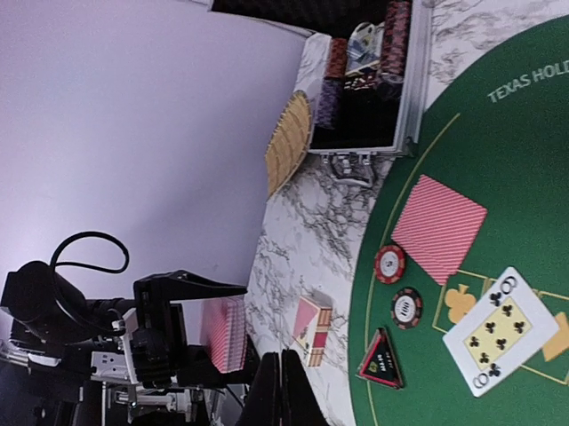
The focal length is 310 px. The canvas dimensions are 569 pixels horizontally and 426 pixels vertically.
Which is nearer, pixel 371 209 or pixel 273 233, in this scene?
pixel 371 209

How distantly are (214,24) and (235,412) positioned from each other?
975 millimetres

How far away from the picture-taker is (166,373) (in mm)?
176

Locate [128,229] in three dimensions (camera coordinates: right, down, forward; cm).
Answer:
(-34.9, 4.4, 66.2)

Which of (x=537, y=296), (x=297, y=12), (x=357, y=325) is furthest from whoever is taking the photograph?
(x=297, y=12)

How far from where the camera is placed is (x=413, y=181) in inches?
11.58

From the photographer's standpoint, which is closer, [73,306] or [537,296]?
[537,296]

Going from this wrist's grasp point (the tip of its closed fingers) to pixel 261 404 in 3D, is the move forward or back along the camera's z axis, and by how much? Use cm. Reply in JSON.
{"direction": "back", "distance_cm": 3.0}

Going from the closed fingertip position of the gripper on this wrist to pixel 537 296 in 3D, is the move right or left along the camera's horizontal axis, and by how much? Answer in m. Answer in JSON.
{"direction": "right", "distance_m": 0.179}

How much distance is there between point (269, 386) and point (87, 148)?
27.21 inches

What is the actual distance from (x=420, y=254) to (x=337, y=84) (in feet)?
0.903

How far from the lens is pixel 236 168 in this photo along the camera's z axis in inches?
28.06

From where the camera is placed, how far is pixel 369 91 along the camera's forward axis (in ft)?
1.222

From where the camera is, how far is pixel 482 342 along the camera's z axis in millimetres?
186

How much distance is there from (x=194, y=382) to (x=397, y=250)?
0.237m

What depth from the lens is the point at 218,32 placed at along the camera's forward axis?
619 millimetres

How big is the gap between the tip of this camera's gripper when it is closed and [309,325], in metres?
0.329

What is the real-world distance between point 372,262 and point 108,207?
58.4cm

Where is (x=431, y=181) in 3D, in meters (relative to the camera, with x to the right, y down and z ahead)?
(0.150, -0.028, 0.270)

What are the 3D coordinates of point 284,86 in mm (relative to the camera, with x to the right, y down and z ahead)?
(19, -300, 698)

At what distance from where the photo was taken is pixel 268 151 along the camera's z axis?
664 millimetres

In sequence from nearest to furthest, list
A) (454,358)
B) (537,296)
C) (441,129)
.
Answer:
1. (537,296)
2. (454,358)
3. (441,129)

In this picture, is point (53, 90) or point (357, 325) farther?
point (53, 90)

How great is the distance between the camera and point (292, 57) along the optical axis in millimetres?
685

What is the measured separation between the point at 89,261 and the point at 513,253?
0.793 meters

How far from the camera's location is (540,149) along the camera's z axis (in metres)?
0.164

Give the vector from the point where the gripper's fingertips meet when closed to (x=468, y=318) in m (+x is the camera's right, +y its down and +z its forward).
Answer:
(0.153, 0.035, 0.110)
